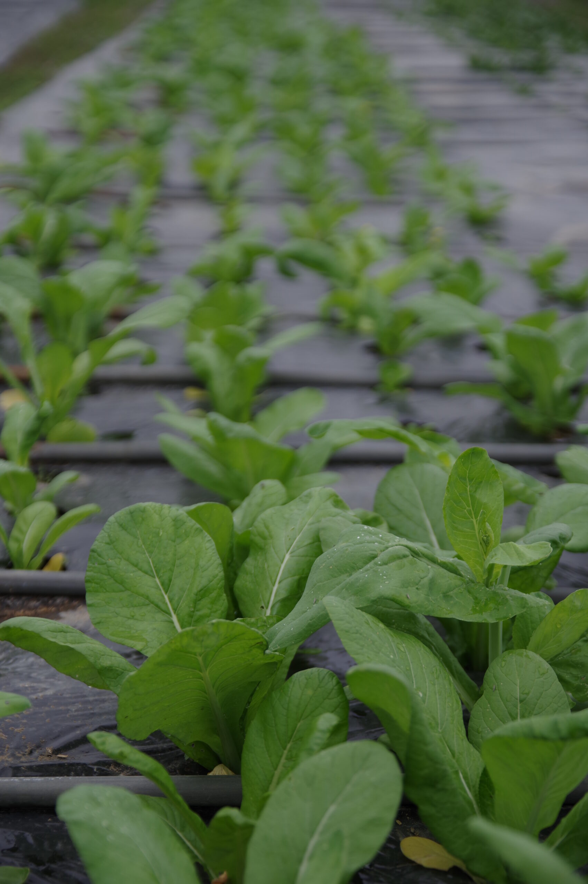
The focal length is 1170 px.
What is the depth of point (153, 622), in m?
0.946
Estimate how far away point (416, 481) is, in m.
1.088
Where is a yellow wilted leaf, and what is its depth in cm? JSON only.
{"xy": [429, 854], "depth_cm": 87.1}
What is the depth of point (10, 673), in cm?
106.3
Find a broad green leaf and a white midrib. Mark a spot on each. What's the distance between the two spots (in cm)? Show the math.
Broad green leaf: pixel (392, 581), depth: about 88.5 cm
White midrib: pixel (162, 589), depth: about 95.0 cm
Offset across the image: about 18.2 cm
Depth offset = 95.0 - 88.5 = 6.5 cm
Distance = sqrt(offset across the image^2 + depth offset^2) = sqrt(18.2^2 + 6.5^2) = 19.3 cm
